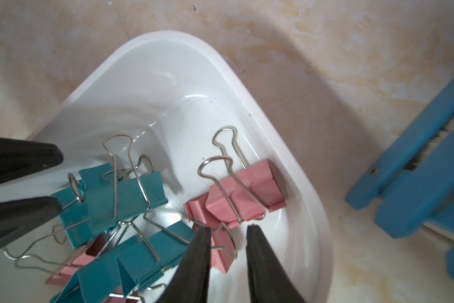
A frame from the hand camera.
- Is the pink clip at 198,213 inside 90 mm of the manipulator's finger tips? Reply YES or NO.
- YES
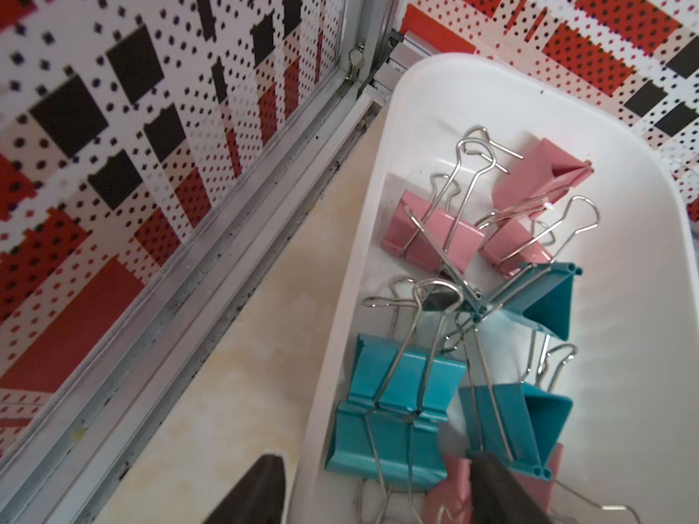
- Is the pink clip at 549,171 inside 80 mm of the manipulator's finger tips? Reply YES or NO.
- NO
